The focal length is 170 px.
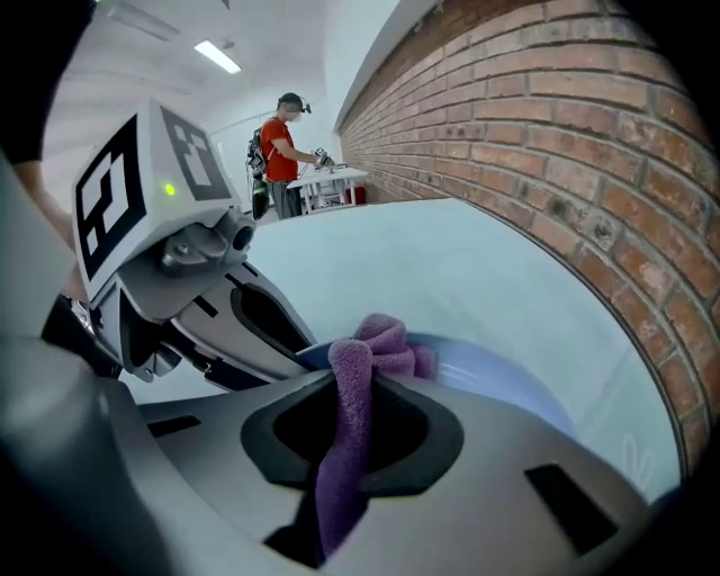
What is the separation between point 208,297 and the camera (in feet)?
0.235

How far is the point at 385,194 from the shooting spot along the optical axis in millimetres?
1123

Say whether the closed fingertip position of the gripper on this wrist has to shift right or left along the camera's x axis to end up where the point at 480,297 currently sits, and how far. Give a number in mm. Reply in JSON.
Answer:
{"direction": "right", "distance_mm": 148}

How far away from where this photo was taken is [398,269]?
22.7 centimetres

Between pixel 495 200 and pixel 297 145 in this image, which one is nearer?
pixel 495 200

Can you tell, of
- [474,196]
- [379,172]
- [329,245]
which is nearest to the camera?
[329,245]

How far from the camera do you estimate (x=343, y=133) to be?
221.3cm

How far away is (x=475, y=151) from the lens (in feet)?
1.094

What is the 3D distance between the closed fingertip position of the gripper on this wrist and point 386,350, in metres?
0.027

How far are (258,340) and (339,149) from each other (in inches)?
156.79

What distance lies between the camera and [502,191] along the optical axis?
304 mm

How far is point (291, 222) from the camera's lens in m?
0.429

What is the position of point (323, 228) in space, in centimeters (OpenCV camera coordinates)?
(-7.8, -12.4, 36.1)

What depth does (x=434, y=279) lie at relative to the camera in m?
0.204

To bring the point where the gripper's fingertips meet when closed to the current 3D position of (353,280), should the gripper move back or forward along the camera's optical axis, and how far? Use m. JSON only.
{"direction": "forward", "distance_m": 0.114}

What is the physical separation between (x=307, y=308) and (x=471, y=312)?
18.3cm

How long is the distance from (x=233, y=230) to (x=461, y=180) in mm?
588

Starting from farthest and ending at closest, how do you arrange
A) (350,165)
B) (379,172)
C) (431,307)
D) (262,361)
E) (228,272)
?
(350,165), (379,172), (431,307), (228,272), (262,361)

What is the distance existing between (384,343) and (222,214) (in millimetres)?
128

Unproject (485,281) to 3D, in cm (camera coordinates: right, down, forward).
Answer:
(16.2, -0.4, 18.9)

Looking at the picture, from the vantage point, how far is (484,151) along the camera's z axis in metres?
0.306

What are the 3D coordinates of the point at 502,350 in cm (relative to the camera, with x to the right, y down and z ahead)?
(13.2, 6.0, 12.4)

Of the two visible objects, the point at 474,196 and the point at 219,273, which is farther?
the point at 474,196

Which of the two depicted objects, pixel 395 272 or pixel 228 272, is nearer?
pixel 228 272

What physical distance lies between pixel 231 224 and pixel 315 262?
18.1 centimetres

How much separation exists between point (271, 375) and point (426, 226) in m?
0.342

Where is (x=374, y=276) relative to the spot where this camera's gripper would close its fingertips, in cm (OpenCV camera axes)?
(2.7, -6.5, 11.6)
